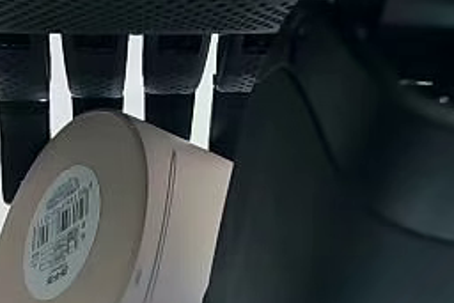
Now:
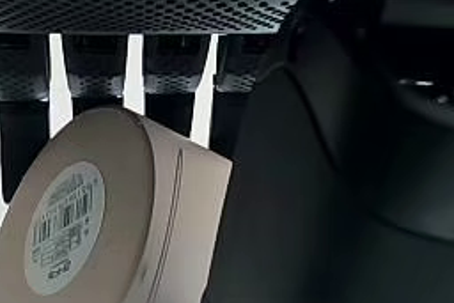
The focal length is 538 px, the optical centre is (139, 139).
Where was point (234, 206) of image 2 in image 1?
on the gripper
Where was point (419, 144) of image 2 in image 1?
on the gripper
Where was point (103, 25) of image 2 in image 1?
on the gripper
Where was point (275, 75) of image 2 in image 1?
on the gripper
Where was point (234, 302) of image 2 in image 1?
on the gripper
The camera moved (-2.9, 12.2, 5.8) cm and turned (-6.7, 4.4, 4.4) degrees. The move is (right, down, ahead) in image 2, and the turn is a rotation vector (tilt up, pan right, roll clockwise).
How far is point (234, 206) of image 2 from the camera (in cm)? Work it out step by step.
Same point in image 1: it moves with the camera, so can't triangulate
Depth ~ 7.4 cm
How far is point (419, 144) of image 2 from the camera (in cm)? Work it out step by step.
Same point in image 1: it moves with the camera, so can't triangulate
Depth ~ 4.7 cm
